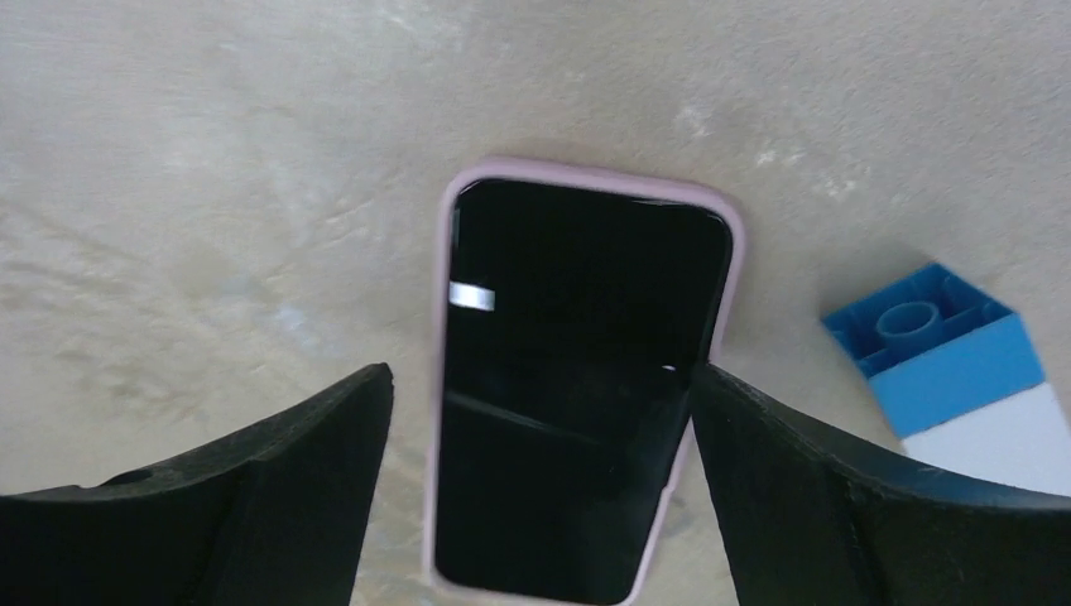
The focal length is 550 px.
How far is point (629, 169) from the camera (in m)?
0.141
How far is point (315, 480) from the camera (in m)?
0.100
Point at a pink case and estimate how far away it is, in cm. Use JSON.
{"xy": [533, 171], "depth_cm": 13.4}
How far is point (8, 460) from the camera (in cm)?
21.1
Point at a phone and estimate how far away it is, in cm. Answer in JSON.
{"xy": [589, 255], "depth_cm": 14.0}
